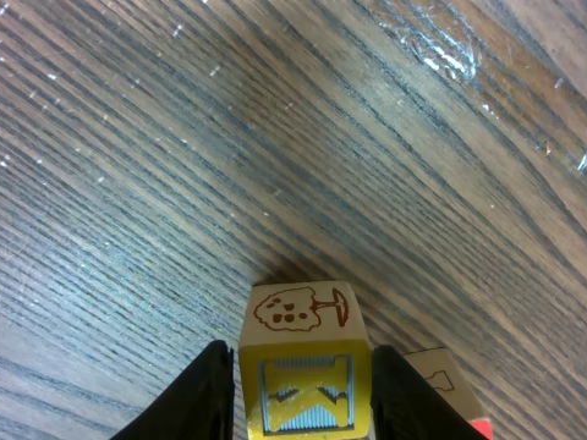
From the camera, point 347,137 is more distant than point 422,391 by 3.9 cm.
Measured from the camera, point 86,97 is 10.4 cm away.
The direct distance between point 148,78 and point 263,251 works out to 5.5 cm.
In this image, the depth of point 148,78 is roughly 10.3 cm.
Seen from the camera, point 295,212 lies at a depth of 11.3 cm.
The distance between the camera and point 508,202 comes out to 11.3 cm.
